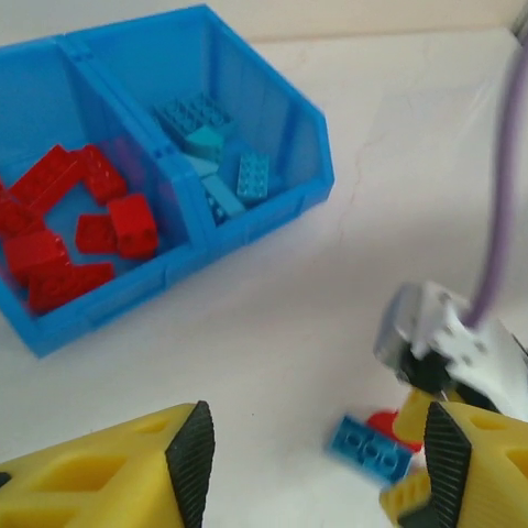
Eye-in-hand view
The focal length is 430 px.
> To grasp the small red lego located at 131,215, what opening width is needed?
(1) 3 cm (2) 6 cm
1
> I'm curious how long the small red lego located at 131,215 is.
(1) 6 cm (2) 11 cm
1
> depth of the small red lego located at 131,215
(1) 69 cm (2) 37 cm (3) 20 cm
2
